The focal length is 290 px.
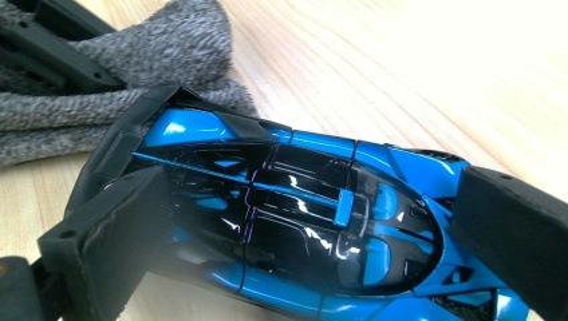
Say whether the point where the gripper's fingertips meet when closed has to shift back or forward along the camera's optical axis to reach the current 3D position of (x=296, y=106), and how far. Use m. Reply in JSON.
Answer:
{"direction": "forward", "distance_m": 0.037}

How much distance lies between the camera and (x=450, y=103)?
0.143 metres

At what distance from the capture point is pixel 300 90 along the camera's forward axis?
0.507ft

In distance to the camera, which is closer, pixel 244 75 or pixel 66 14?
pixel 66 14

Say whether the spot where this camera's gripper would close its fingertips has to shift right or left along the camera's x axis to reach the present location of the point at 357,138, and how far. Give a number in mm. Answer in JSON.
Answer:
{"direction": "right", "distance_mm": 26}

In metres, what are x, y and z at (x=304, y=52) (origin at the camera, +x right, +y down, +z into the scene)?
(0.012, -0.062, 0.169)

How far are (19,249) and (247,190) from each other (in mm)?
106

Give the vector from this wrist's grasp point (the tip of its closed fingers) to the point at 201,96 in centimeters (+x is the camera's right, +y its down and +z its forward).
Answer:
(-4.4, -3.4, 1.2)

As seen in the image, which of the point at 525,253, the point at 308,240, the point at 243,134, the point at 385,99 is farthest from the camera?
the point at 385,99

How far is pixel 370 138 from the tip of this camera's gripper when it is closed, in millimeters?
44

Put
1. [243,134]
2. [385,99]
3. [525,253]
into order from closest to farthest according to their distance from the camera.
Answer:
[525,253], [243,134], [385,99]

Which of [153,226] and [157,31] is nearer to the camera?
[153,226]

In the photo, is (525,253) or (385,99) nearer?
(525,253)

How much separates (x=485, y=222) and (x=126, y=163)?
0.367ft

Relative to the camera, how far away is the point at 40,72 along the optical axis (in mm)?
114

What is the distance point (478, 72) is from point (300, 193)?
0.425 feet

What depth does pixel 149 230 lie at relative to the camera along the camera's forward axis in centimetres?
7.1

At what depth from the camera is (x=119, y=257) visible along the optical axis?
0.061 metres

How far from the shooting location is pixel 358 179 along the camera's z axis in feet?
0.310

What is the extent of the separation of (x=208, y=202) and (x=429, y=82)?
0.128m

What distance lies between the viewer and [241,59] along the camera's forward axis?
170 mm

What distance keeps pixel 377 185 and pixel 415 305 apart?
0.037 meters

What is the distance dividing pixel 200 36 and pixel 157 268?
0.091 metres

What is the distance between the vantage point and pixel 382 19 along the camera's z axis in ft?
0.588

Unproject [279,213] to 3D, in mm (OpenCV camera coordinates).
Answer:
(-1, 16, 87)

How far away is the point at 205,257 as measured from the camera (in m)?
0.090

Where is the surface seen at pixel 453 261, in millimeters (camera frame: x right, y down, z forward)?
(51, 31, 87)
